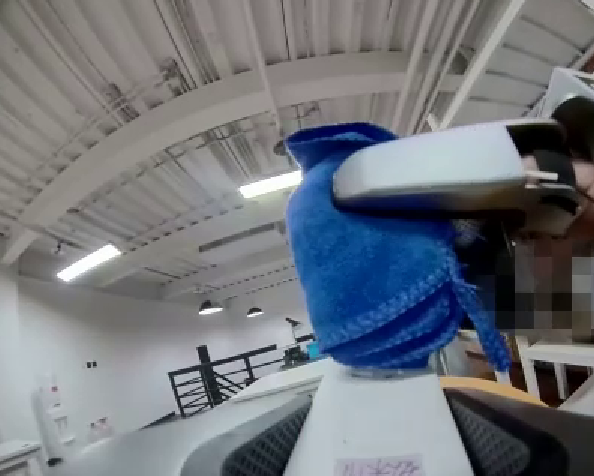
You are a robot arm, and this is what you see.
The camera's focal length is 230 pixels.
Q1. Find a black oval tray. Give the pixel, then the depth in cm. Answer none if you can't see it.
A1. none

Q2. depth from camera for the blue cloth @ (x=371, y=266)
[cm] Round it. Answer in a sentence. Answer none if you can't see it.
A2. From the look of it, the blue cloth @ (x=371, y=266) is 8 cm from the camera.

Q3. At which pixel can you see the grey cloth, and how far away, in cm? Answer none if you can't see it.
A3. none

